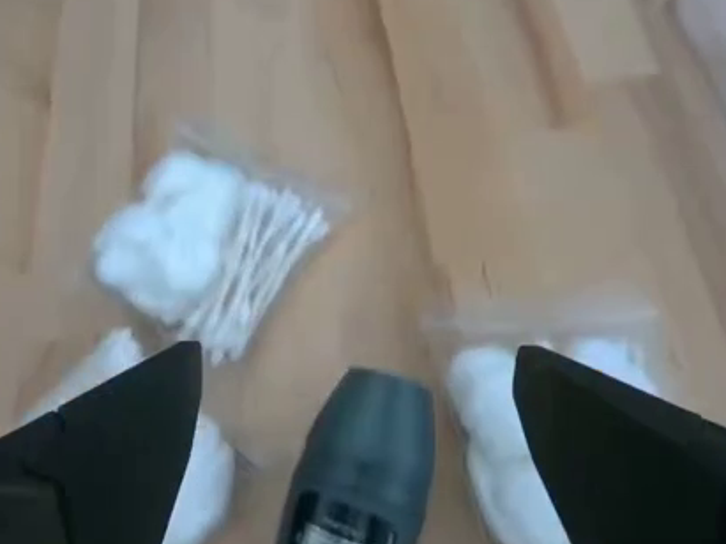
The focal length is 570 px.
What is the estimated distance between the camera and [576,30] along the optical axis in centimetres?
31.3

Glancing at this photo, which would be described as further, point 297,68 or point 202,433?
point 297,68

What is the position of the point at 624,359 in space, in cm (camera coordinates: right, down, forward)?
(9.9, 3.3, 22.7)

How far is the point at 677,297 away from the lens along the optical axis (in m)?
0.252

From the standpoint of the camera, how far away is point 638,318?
0.813 ft

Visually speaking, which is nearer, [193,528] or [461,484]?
[193,528]

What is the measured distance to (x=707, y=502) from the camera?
0.064 meters

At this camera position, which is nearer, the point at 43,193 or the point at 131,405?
the point at 131,405

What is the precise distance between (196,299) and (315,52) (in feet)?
0.516

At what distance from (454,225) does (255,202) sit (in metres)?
0.091

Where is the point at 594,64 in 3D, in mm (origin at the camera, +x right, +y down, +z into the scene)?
(118, -107, 304)

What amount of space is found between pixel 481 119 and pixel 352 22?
9.3 centimetres

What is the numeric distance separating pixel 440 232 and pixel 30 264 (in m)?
0.190

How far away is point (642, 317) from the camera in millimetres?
248

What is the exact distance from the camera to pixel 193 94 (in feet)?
0.961

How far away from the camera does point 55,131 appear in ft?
0.928

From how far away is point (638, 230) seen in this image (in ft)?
0.869
